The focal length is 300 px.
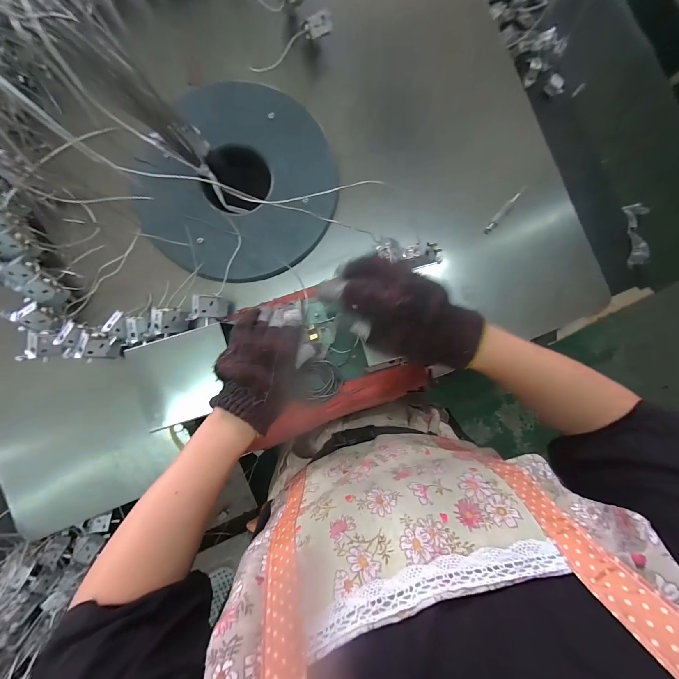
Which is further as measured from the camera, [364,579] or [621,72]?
[621,72]

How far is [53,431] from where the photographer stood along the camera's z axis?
53.8 centimetres

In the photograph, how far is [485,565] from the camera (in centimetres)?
18.9

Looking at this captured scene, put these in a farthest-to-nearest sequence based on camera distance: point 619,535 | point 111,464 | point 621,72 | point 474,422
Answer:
point 474,422 → point 621,72 → point 111,464 → point 619,535

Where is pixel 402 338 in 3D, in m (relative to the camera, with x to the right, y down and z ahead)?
(0.063, -0.001, 0.304)

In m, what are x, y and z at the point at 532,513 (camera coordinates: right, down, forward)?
(0.133, 0.120, 0.209)

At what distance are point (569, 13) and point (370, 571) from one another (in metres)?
1.13

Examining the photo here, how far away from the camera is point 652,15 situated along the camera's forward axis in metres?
1.27

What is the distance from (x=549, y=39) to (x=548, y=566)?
1.09m

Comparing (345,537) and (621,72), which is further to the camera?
(621,72)

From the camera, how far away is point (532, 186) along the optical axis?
473mm

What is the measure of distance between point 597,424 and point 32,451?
0.81m

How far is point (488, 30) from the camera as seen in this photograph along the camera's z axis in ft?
1.51

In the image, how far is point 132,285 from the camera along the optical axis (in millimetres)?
470

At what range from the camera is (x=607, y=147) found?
0.77 meters

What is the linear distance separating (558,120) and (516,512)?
3.630 ft

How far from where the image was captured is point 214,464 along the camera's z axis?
1.029 ft

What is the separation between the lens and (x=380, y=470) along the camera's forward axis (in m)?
0.28

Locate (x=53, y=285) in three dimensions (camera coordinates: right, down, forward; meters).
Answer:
(-0.417, -0.078, 0.440)

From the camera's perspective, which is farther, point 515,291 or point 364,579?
point 515,291

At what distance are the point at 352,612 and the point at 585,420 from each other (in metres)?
0.29

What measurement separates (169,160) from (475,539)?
64.0 centimetres

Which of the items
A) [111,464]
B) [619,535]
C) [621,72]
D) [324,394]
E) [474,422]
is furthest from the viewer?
[474,422]
